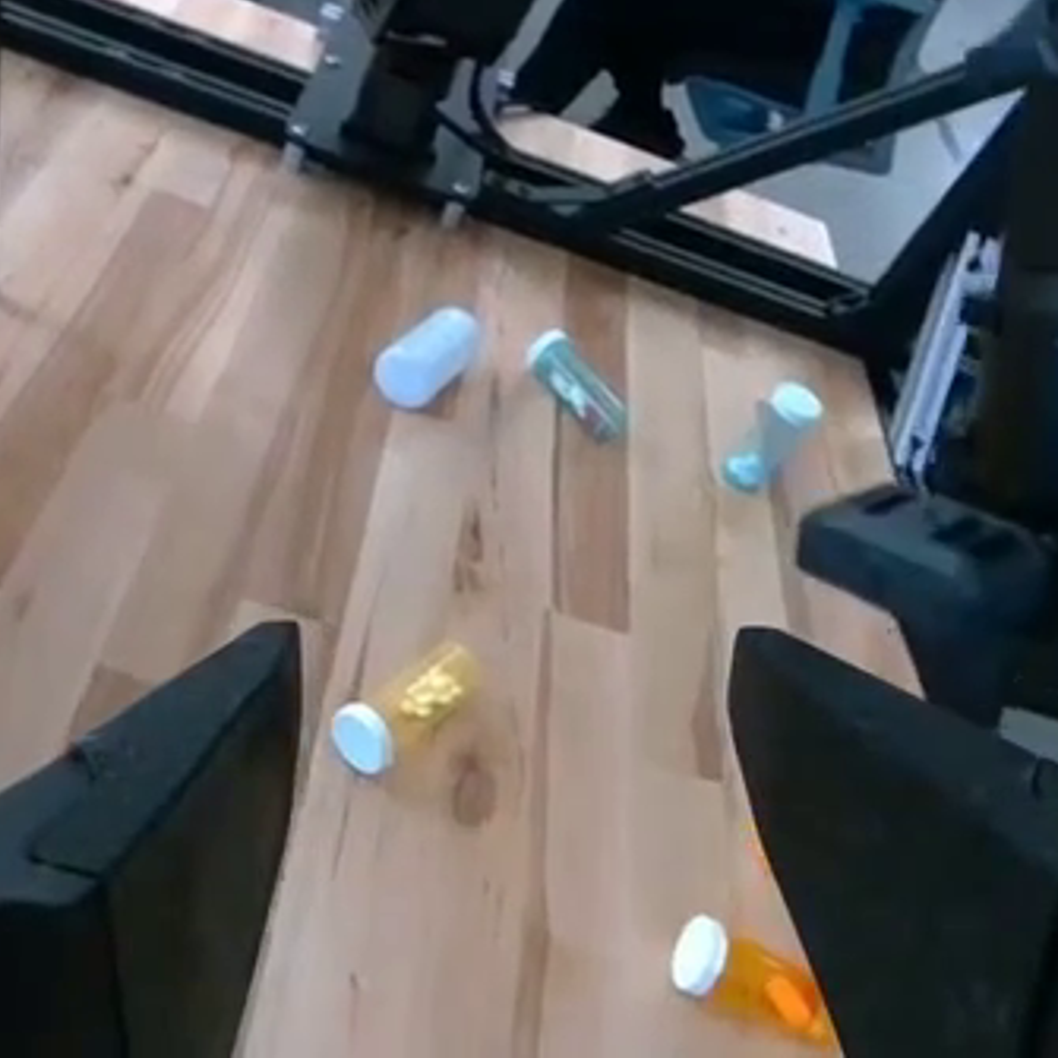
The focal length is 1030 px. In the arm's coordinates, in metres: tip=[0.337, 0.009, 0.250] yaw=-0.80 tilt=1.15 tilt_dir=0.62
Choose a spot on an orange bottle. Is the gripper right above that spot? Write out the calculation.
Orange bottle: at (756, 983)
Going straight down, the gripper lands: below the picture
Gap right in the picture ≈ 0.193 m
Gap up in the picture ≈ 0.071 m
Picture right, in the arm's axes = (cos(yaw), sin(yaw)) = (cos(-0.80), sin(-0.80)) = (0.697, -0.717)
Picture up, in the arm's axes = (-sin(yaw), cos(yaw)) = (0.717, 0.697)
Move = gap right * picture right + gap up * picture up = 0.193 * (0.697, -0.717) + 0.071 * (0.717, 0.697) = (0.185, -0.089) m
Goal = tip + move = (0.337, 0.009) + (0.185, -0.089) = (0.522, -0.080) m
Length of the move = sqrt(0.185^2 + (-0.089)^2) = 0.205 m
Lined up (within 0.02 m)? 0.205 >= 0.02, so no
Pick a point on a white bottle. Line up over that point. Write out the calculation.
White bottle: at (431, 352)
Going straight down, the gripper lands: below the picture
Gap right in the picture ≈ 0.056 m
Gap up in the picture ≈ 0.355 m
Picture right, in the arm's axes = (cos(yaw), sin(yaw)) = (cos(-0.80), sin(-0.80)) = (0.697, -0.717)
Picture up, in the arm's axes = (-sin(yaw), cos(yaw)) = (0.717, 0.697)
Move = gap right * picture right + gap up * picture up = 0.056 * (0.697, -0.717) + 0.355 * (0.717, 0.697) = (0.294, 0.207) m
Goal = tip + move = (0.337, 0.009) + (0.294, 0.207) = (0.631, 0.216) m
Length of the move = sqrt(0.294^2 + 0.207^2) = 0.360 m
Lined up to begin with (within 0.02 m)? 0.360 >= 0.02, so no
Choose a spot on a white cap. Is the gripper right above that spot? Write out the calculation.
White cap: at (699, 945)
Going straight down, the gripper lands: below the picture
Gap right in the picture ≈ 0.168 m
Gap up in the picture ≈ 0.080 m
Picture right, in the arm's axes = (cos(yaw), sin(yaw)) = (cos(-0.80), sin(-0.80)) = (0.697, -0.717)
Picture up, in the arm's axes = (-sin(yaw), cos(yaw)) = (0.717, 0.697)
Move = gap right * picture right + gap up * picture up = 0.168 * (0.697, -0.717) + 0.080 * (0.717, 0.697) = (0.174, -0.065) m
Goal = tip + move = (0.337, 0.009) + (0.174, -0.065) = (0.511, -0.056) m
Length of the move = sqrt(0.174^2 + (-0.065)^2) = 0.186 m
Lined up (within 0.02 m)? 0.186 >= 0.02, so no
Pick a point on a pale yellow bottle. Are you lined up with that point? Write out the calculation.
Pale yellow bottle: at (383, 724)
Going straight down, the gripper lands: below the picture
Gap right in the picture ≈ 0.044 m
Gap up in the picture ≈ 0.146 m
Picture right, in the arm's axes = (cos(yaw), sin(yaw)) = (cos(-0.80), sin(-0.80)) = (0.697, -0.717)
Picture up, in the arm's axes = (-sin(yaw), cos(yaw)) = (0.717, 0.697)
Move = gap right * picture right + gap up * picture up = 0.044 * (0.697, -0.717) + 0.146 * (0.717, 0.697) = (0.135, 0.070) m
Goal = tip + move = (0.337, 0.009) + (0.135, 0.070) = (0.472, 0.079) m
Length of the move = sqrt(0.135^2 + 0.070^2) = 0.152 m
Lined up (within 0.02 m)? 0.152 >= 0.02, so no
